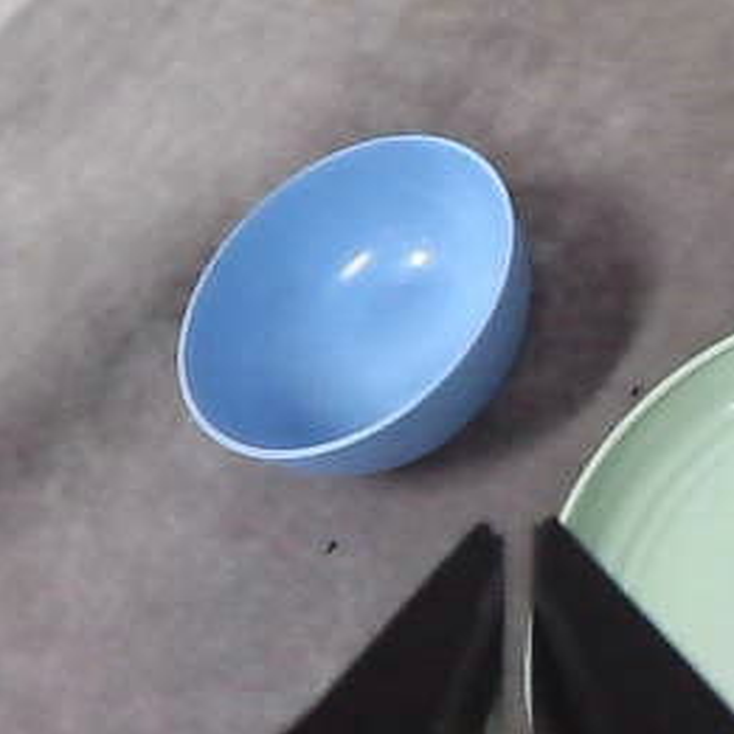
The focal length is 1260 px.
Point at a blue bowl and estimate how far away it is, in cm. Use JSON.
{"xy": [355, 322], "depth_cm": 49.9}
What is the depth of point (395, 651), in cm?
9.5
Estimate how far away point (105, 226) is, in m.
0.627
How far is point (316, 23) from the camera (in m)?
0.651
